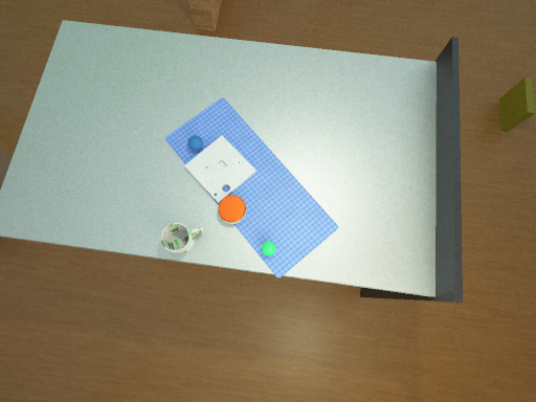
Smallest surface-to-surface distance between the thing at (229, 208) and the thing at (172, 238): 6.1 centimeters
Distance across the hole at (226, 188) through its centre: 2.6 centimeters
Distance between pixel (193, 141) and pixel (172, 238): 30.8 centimeters
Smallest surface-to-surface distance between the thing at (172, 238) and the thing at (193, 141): 25.2 centimeters
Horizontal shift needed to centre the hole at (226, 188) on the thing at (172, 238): 21.1 centimeters
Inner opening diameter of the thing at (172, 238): 7.7 centimeters
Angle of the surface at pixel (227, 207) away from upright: 90 degrees
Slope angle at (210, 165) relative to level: 1 degree
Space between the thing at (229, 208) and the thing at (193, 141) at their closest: 18.7 centimeters
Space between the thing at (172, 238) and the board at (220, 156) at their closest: 9.4 centimeters
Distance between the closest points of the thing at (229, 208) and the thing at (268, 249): 10.0 centimeters
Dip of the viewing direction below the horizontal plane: 75 degrees
